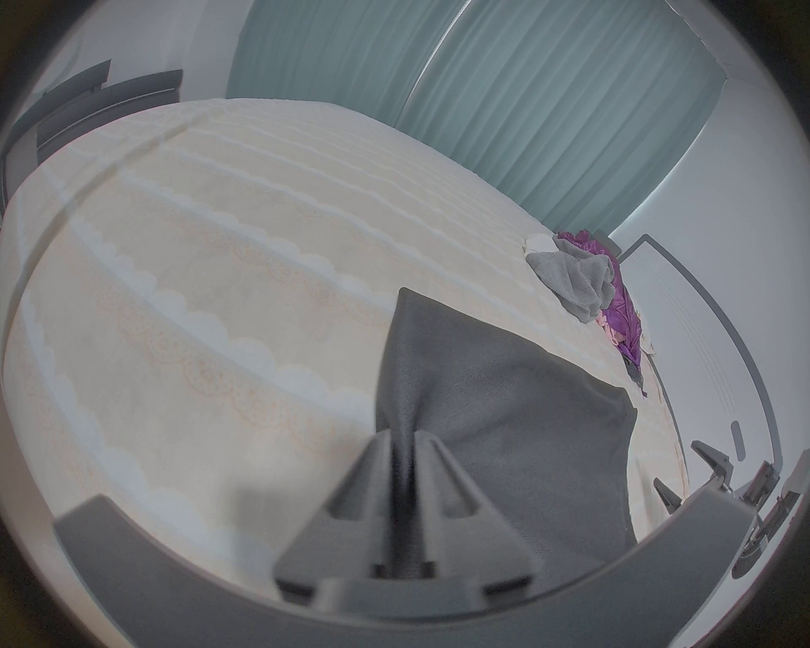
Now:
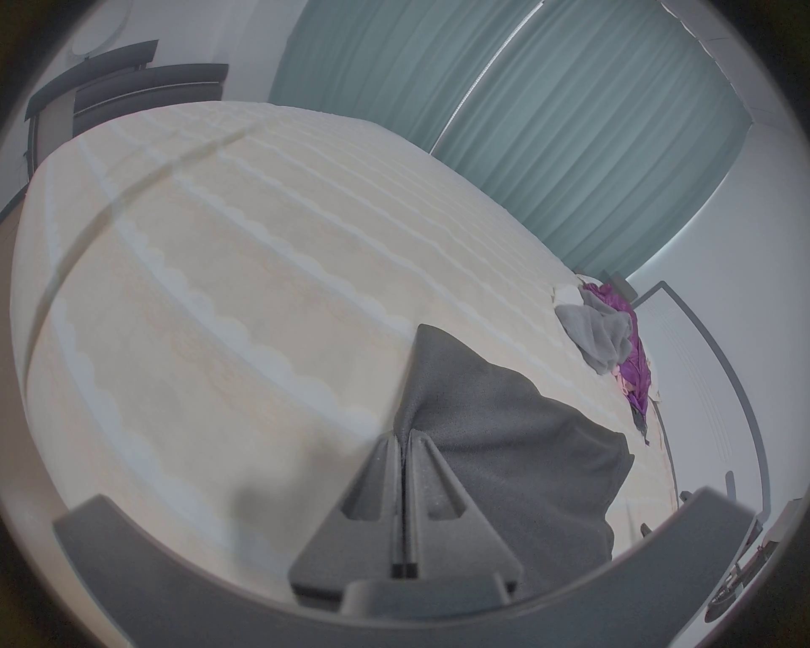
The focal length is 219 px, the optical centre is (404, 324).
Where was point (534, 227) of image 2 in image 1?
[509, 192]
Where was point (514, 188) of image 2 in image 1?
[483, 154]
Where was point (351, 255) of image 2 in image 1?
[271, 206]
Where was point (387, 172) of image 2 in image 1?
[333, 140]
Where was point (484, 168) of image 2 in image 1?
[451, 137]
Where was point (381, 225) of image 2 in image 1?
[313, 181]
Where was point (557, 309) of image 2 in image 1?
[528, 257]
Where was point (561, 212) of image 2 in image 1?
[535, 174]
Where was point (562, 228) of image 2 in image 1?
[538, 190]
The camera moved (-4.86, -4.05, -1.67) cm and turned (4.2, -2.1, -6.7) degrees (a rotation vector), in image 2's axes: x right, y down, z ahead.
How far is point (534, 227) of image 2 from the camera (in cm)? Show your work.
In image 1: (509, 192)
Lens distortion: too large to triangulate
Depth by eye: about 129.2 cm
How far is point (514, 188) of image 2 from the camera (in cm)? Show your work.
In image 1: (483, 154)
Lens distortion: too large to triangulate
Depth by eye: about 118.5 cm
